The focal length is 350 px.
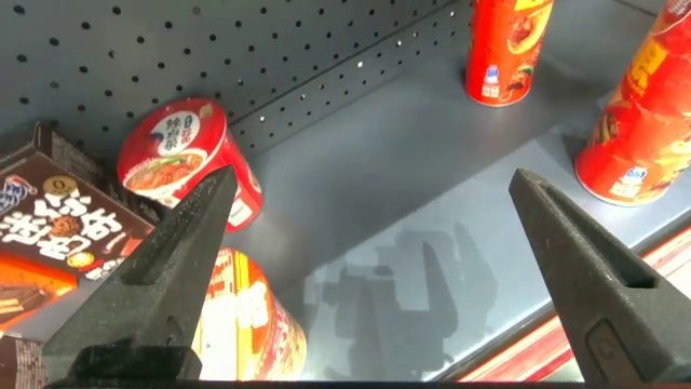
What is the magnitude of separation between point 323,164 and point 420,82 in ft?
0.502

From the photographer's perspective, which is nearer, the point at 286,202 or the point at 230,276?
the point at 230,276

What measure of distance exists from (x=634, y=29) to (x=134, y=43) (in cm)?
50.8

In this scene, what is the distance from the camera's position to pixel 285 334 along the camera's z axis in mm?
227

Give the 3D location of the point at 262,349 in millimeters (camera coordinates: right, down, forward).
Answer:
(-42, 78, 185)

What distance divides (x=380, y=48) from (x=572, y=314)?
35.9 centimetres

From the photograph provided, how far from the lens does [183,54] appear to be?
0.303m

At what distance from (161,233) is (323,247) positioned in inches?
9.84

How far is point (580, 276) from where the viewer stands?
3.38 inches

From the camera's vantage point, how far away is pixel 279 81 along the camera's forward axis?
14.33 inches

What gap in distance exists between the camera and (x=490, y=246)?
29.9 cm

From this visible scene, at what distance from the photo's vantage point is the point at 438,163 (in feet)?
1.167

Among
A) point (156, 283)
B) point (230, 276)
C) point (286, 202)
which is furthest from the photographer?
point (286, 202)

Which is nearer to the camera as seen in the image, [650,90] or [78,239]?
[650,90]

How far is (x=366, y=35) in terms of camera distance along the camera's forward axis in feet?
1.223

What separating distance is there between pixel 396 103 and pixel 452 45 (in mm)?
111

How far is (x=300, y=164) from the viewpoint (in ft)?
1.289

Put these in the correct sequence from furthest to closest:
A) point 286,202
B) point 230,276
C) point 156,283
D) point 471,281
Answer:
point 286,202 > point 471,281 > point 230,276 > point 156,283

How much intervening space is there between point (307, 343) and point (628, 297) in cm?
25.1

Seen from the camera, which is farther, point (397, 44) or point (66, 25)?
point (397, 44)

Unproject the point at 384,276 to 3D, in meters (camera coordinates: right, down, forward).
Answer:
(0.033, 0.066, 0.304)

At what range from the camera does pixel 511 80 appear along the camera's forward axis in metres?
0.345

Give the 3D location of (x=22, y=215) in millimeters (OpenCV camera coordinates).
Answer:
(-247, 13, 274)
